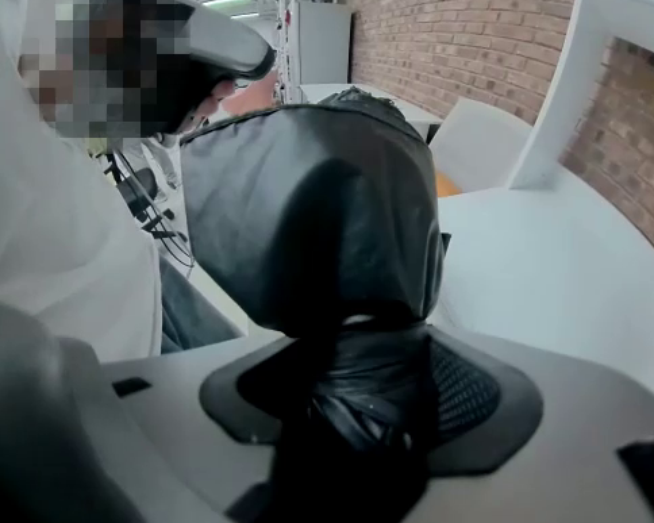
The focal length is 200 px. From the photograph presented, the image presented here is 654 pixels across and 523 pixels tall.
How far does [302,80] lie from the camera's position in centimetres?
156.8

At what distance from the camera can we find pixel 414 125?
757 millimetres

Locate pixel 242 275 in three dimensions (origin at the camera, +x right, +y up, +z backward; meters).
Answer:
(-0.034, -0.006, -0.083)

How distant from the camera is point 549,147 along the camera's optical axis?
27.6 cm

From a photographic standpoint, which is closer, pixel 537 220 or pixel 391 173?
pixel 391 173

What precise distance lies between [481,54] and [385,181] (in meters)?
1.040

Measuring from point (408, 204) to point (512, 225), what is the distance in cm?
38.9

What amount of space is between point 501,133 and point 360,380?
2.882 ft

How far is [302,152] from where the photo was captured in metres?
0.064

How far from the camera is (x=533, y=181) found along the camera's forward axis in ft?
1.208

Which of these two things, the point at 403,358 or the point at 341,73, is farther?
the point at 341,73

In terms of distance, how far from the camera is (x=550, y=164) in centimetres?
32.7

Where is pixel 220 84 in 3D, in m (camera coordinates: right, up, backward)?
(-0.084, 0.123, -0.112)

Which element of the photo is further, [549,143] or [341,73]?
[341,73]

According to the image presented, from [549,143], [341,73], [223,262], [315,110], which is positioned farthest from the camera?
[341,73]

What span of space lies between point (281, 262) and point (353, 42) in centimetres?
248.9

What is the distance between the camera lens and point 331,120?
0.065m

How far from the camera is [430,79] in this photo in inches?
29.13

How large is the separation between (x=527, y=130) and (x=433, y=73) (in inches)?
26.03

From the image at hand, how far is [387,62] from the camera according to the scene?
3.344 ft

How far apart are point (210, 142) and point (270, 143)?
30 millimetres

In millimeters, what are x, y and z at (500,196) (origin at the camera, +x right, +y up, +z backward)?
(393, 138, -349)

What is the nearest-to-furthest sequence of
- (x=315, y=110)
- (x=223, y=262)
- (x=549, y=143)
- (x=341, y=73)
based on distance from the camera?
(x=315, y=110) < (x=223, y=262) < (x=549, y=143) < (x=341, y=73)
